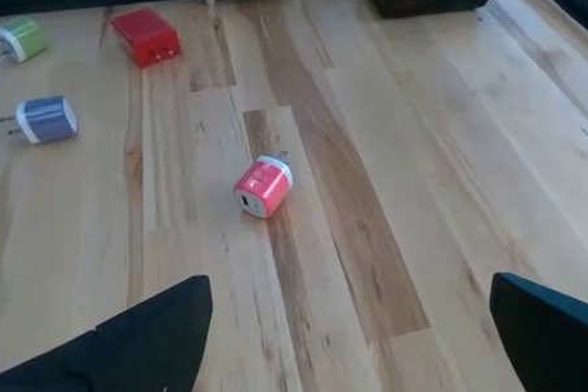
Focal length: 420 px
**How wide does the hand have to open to take the red block @ (146, 39) (inches)? Leave out the unit.**
1.9

**Next: the pink plug @ (262, 188) or the wooden table @ (441, 179), which is closer to the camera?**
pink plug

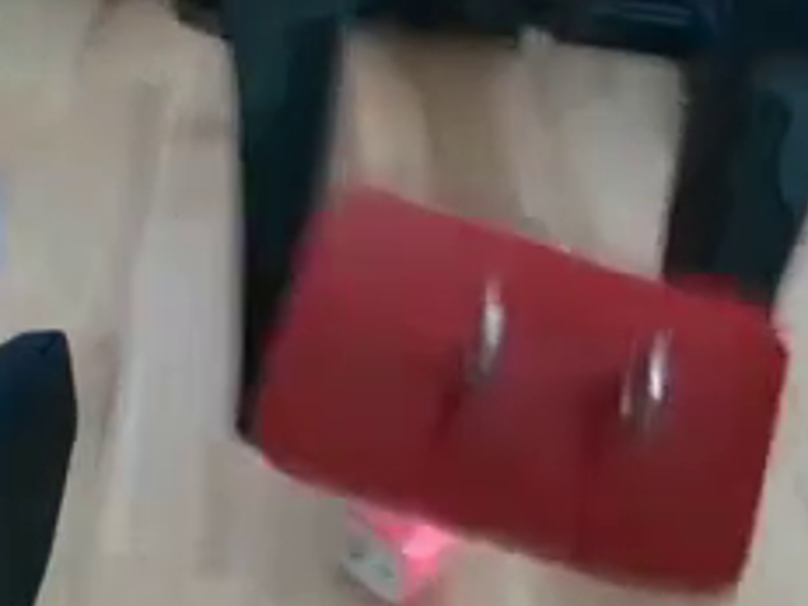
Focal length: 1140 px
**How wide does the hand have to open to take the block @ (522, 387) (inches)? Leave out the unit.**
1.1

